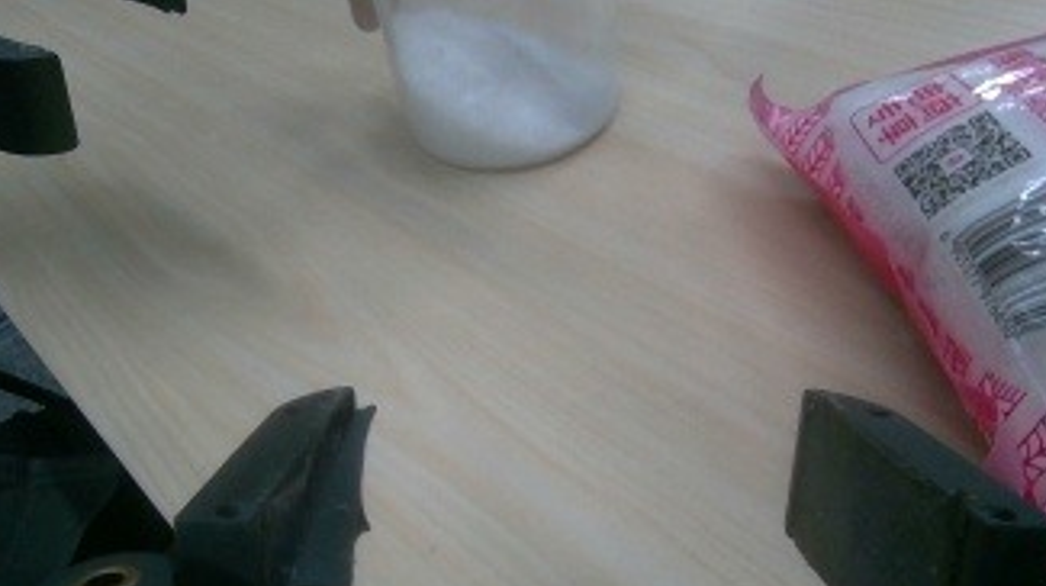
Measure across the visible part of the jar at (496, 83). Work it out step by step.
Physical size: about 7.5 cm
Endpoints: (397, 83), (616, 83)
Size in the image = 616 - 397 = 219 px
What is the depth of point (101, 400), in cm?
20.2
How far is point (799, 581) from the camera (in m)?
0.142
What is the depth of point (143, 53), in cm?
35.5
